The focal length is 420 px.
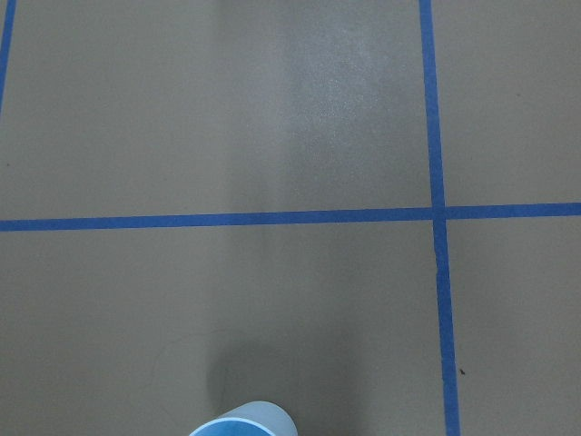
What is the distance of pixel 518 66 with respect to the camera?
1.109 ft

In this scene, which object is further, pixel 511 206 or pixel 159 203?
pixel 159 203

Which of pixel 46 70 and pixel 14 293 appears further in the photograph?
pixel 46 70

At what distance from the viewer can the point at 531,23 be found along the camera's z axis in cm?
34.2

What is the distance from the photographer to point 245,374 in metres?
0.327

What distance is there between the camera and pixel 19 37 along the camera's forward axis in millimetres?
409

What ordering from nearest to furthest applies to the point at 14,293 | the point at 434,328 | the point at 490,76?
the point at 434,328 → the point at 490,76 → the point at 14,293

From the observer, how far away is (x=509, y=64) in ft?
1.114

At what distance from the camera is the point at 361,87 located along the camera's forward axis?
35.3 centimetres

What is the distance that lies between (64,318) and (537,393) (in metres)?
0.373

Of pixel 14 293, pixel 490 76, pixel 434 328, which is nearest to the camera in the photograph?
pixel 434 328

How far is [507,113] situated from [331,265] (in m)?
0.185

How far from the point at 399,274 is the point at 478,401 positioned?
0.104m

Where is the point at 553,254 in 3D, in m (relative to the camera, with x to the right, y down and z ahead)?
(0.197, 0.028, 0.312)

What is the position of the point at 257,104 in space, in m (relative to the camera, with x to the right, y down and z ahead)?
(-0.028, -0.097, 0.364)

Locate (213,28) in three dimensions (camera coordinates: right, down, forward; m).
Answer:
(-0.069, -0.172, 0.382)

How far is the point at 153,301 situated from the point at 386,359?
190 millimetres

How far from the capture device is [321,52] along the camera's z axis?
1.193 feet

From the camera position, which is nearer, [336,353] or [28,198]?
[336,353]

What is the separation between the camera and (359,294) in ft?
1.068

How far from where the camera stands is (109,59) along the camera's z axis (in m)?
0.391

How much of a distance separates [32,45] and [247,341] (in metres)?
0.349

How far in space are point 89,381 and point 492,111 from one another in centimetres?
39.2
